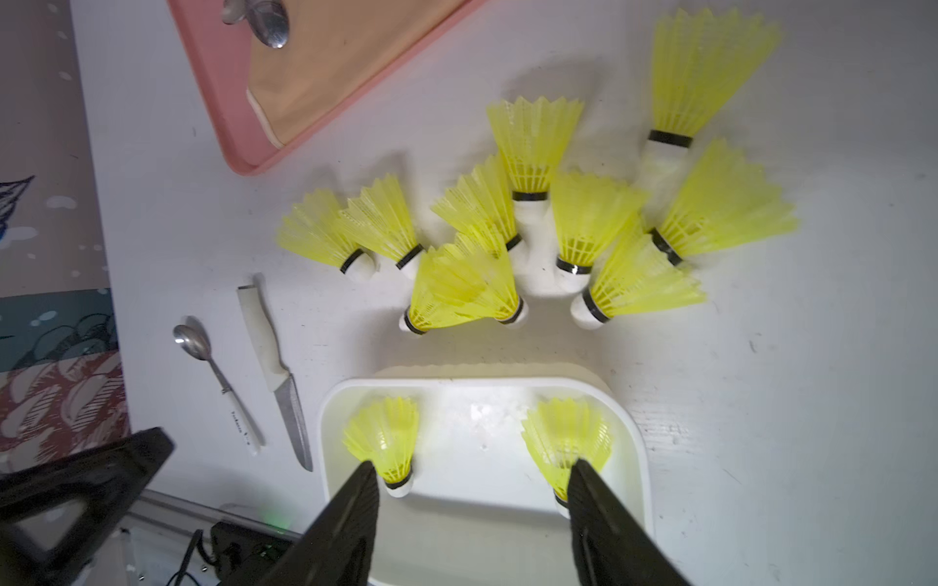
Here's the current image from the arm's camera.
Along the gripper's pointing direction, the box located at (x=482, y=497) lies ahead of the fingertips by 122 mm.
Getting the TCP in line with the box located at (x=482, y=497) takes 13 mm to the right and 194 mm down.
